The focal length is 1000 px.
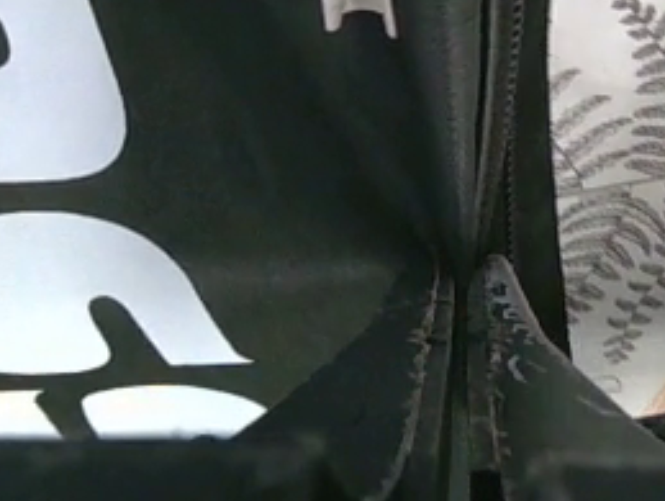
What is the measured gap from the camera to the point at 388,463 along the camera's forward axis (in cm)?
7.6

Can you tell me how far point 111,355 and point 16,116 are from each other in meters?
0.055

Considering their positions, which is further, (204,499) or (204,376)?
(204,376)

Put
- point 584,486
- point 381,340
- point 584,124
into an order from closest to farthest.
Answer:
1. point 584,486
2. point 381,340
3. point 584,124

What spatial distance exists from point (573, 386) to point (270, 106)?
0.097 meters

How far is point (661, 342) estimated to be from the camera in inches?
9.33

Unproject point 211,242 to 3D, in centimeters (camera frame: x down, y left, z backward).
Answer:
(-0.2, 2.2, -19.2)

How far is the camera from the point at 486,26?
12.4 cm

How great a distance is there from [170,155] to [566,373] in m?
0.104

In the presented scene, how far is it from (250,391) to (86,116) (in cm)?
6.9

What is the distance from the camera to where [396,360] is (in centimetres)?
10.1

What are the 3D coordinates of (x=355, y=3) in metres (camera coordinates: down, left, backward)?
(-0.041, -0.004, -0.164)

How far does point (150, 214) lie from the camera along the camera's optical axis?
189mm

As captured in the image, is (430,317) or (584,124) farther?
(584,124)

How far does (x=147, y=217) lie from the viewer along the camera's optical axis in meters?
0.189

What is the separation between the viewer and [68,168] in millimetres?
183

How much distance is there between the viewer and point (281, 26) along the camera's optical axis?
16.8 centimetres

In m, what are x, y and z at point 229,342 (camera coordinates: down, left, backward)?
(0.018, 0.020, -0.207)

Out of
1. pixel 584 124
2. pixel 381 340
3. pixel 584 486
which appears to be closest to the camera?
pixel 584 486

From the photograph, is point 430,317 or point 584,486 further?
point 430,317

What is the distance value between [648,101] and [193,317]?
0.334 ft

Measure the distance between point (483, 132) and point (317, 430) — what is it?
57 mm

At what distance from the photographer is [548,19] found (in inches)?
7.34
